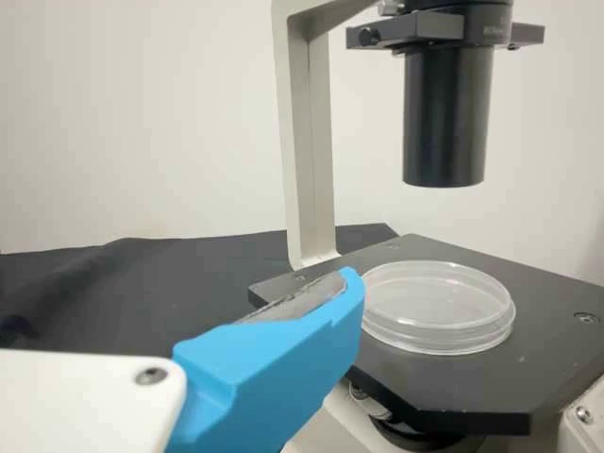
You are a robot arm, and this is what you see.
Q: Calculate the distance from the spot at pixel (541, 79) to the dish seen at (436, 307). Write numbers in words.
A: sixty-eight centimetres
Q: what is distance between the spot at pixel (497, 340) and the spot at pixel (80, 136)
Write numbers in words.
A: ninety-five centimetres
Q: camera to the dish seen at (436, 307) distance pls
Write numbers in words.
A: twenty-four centimetres
